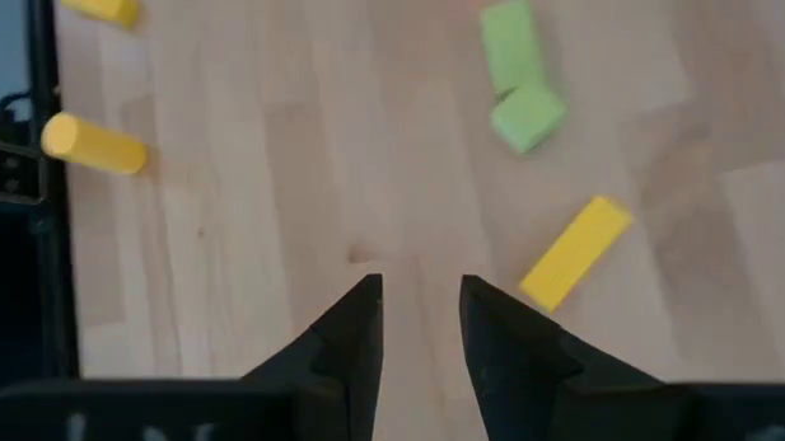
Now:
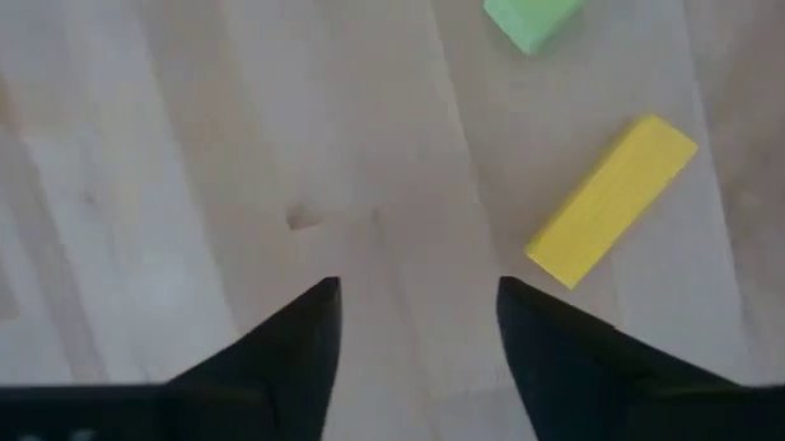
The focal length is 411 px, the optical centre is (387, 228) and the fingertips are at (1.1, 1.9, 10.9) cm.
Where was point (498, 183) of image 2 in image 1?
[500, 237]
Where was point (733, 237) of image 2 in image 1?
[662, 280]
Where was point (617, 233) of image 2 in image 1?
[581, 272]
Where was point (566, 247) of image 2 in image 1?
[547, 280]
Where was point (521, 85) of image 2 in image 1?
[517, 174]
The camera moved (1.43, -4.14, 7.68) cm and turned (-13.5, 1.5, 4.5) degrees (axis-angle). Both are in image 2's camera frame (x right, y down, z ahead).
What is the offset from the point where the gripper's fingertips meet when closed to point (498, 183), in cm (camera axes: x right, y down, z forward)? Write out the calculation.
Same point in image 1: (500, 237)
Lens distortion: small
With the camera's turn undone = (500, 237) rotated by (13.5, -1.5, -4.5) degrees = (488, 130)
Parallax in y = 130 − 183 = -53 px
Pixels from centre = 130 − 228 = -98 px
Depth = (focal length × move down − pixels from centre × move ahead) / parallax = (411 × (-4.14) − (-98) × 7.68) / (-53) = (-1701.54 − (-752.64)) / (-53) = -948.9 / (-53) = 17.9 cm
Right of the camera = (x − centre x) × depth / focal length = (498 − 387) × 17.9 / 411 = 4.8 cm
Down from the camera = (y − centre y) × depth / focal length = (183 − 228) × 17.9 / 411 = -2.0 cm
From the fingertips = (right, down, depth) − fingertips = (4.8, -2.0, 17.9) − (1.1, 1.9, 10.9) = (3.7, -3.9, 7.0) cm
Would the fingertips close on that exact spot? no
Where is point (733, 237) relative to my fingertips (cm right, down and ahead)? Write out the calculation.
Same point in image 1: (662, 280)
Lens distortion: small
With the camera's turn undone = (662, 280) rotated by (13.5, -1.5, -4.5) degrees = (647, 162)
Parallax in x = 647 − 733 = -86 px
Pixels from centre = 647 − 387 = 260 px
Depth = (focal length × move right − pixels from centre × move ahead) / parallax = (411 × 1.43 − 260 × 7.68) / (-86) = (587.73 − 1996.8) / (-86) = -1409.07 / (-86) = 16.4 cm
Right of the camera ≈ 14.0 cm
Down from the camera ≈ 0.4 cm
From the fingertips = (right, down, depth) − fingertips = (14.0, 0.4, 16.4) − (1.1, 1.9, 10.9) = (12.9, -1.5, 5.5) cm
Would the fingertips close on that exact spot? no
